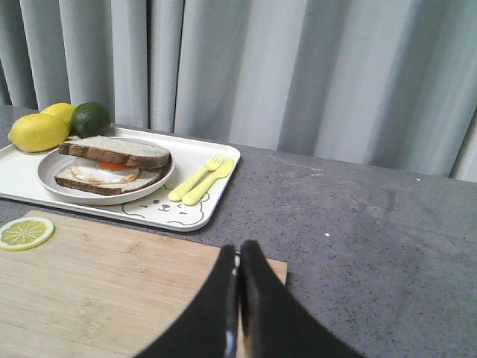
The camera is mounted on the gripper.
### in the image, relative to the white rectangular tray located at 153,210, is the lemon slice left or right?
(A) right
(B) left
B

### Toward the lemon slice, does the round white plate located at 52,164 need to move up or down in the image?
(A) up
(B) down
B

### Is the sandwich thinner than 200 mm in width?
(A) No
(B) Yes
B

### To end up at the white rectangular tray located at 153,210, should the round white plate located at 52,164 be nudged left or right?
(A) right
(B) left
A

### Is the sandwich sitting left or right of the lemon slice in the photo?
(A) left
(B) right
B

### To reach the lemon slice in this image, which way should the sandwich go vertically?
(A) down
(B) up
A

